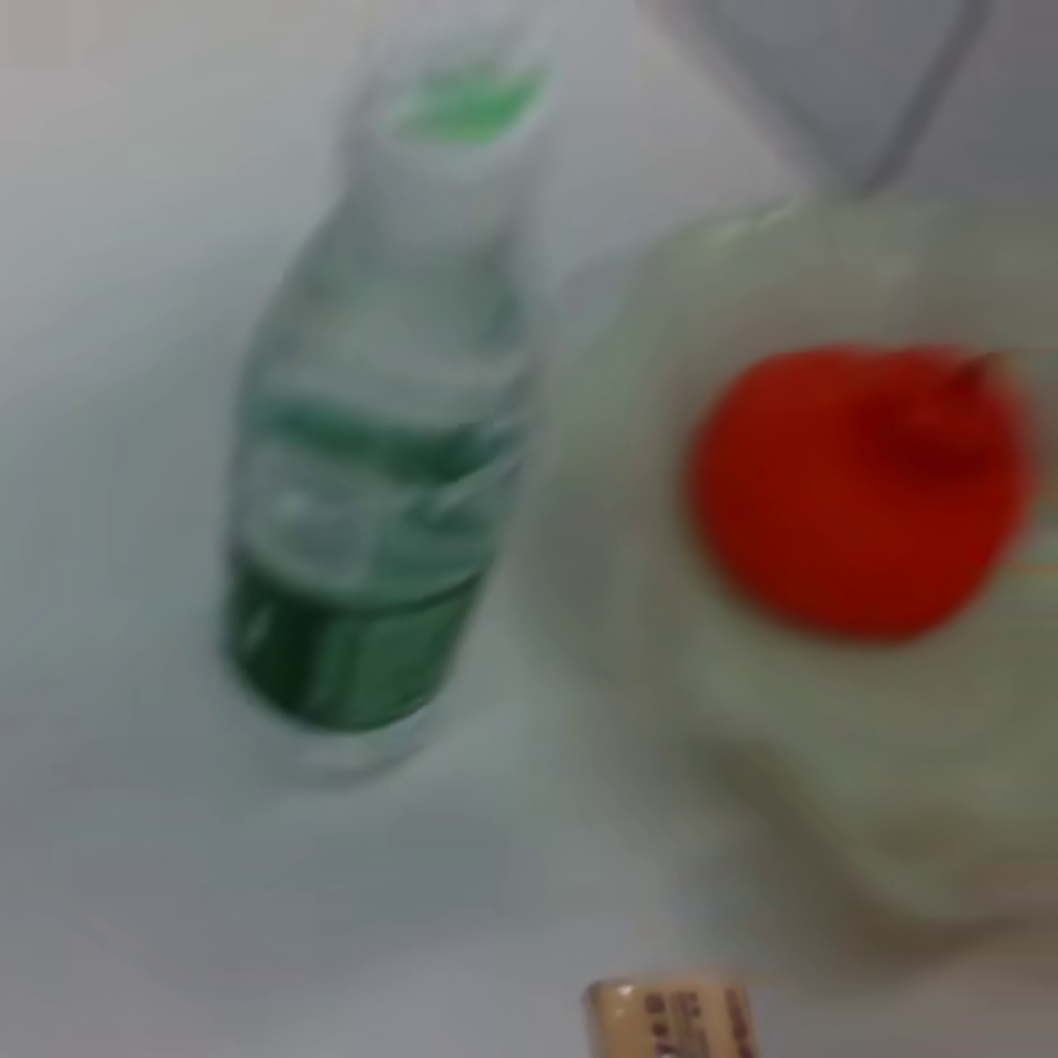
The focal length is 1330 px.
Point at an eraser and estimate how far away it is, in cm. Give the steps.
Pixel: (668, 1017)
Edge pixels: (587, 1017), (752, 1017)
Size in the image = 752 - 587 = 165 px
Actual size ~ 3.9 cm
Depth = focal length * actual size / size in the image = 1330 * 3.9 / 165 = 31.4 cm
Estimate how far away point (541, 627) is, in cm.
36.4
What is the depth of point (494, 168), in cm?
19.3
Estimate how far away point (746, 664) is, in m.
0.358
